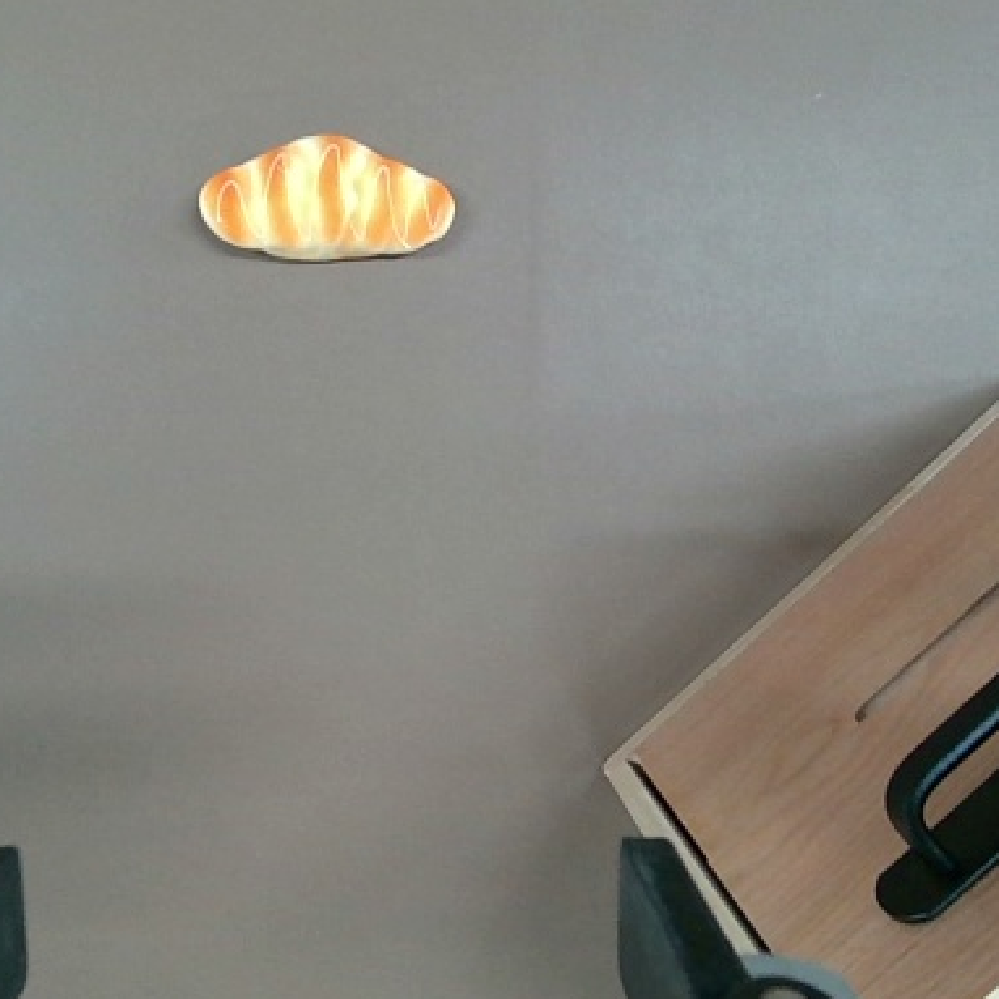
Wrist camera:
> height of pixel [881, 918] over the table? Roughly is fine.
approximately 25 centimetres
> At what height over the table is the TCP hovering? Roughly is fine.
approximately 40 centimetres
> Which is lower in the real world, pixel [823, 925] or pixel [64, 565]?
pixel [64, 565]
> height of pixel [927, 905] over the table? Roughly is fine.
approximately 26 centimetres
